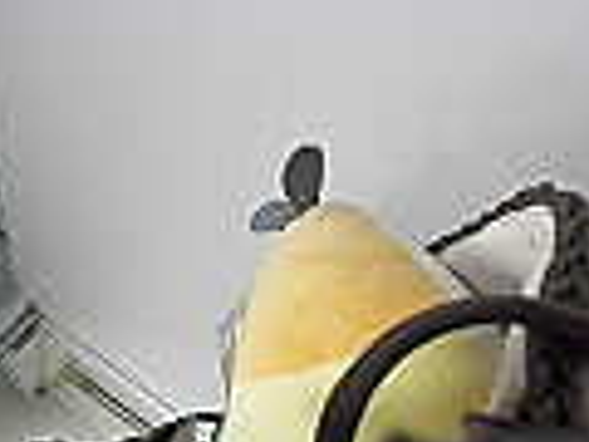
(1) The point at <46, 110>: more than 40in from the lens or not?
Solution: No.
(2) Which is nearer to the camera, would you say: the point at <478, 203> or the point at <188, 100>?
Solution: point at <478, 203>
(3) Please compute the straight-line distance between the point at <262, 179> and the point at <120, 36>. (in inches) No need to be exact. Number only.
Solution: 10
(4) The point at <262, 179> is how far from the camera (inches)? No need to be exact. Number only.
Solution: 22
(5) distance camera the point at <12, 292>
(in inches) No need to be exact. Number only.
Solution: 54
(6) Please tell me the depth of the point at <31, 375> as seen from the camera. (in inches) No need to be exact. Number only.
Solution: 82
